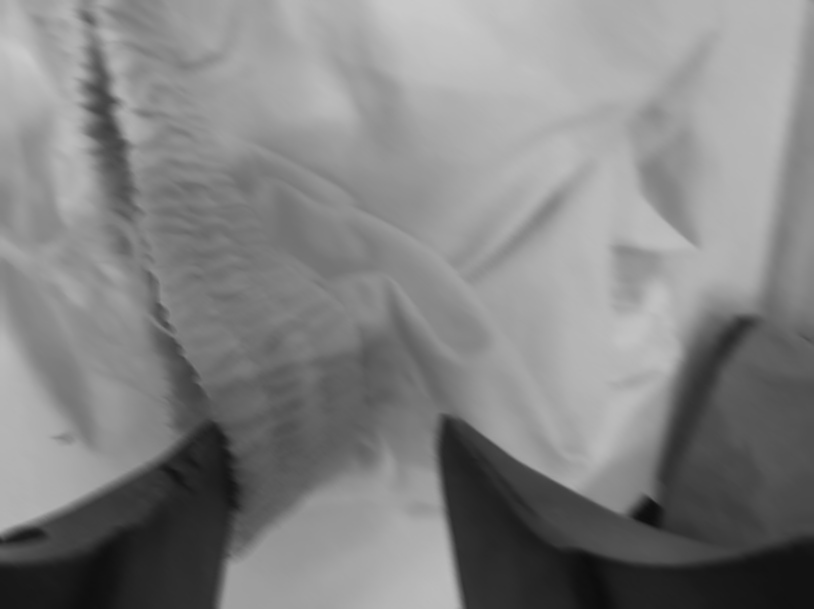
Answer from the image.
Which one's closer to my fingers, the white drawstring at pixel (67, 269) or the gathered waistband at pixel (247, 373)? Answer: The gathered waistband
